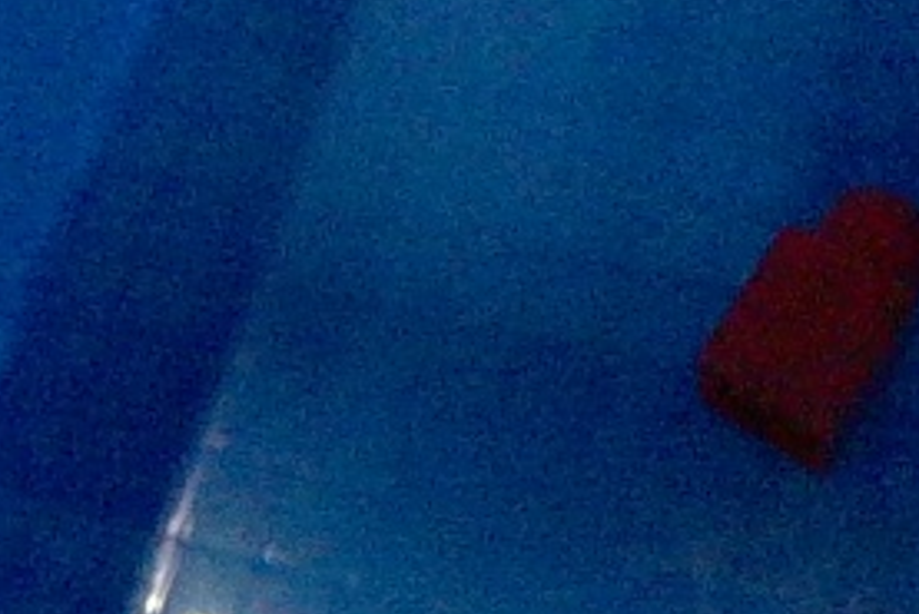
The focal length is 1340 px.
How far does the red block extend at its longest? [m]
=> 0.061 m
How wide does the red block measure? [m]
=> 0.034 m
At what distance from the camera does the red block appear? [m]
=> 0.271 m
